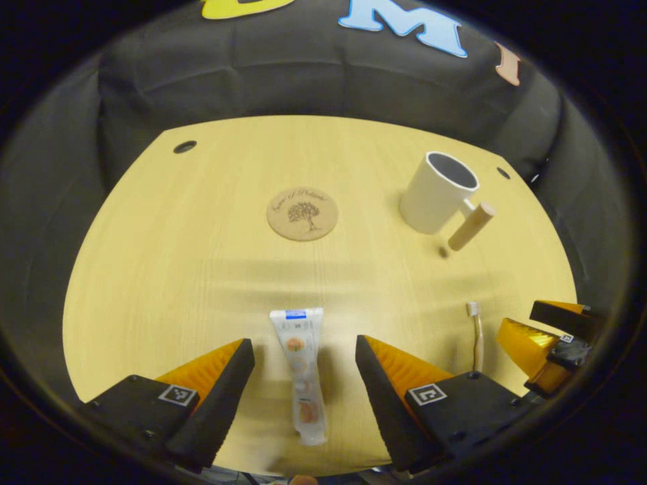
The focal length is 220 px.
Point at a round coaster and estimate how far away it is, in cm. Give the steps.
Pixel: (301, 209)
Edge pixels: (267, 214), (337, 214)
Span in the image = 337 - 267 = 70 px
Actual span ≈ 10.8 cm
Distance from the camera = focal length · actual span / span in the image = 220 · 10.8 / 70 = 33.9 cm
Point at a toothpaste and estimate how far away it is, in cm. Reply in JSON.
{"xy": [295, 322], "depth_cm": 20.2}
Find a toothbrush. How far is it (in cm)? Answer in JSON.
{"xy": [472, 305], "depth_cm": 23.6}
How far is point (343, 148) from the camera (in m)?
0.45
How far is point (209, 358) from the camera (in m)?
0.11
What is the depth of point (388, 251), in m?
0.29
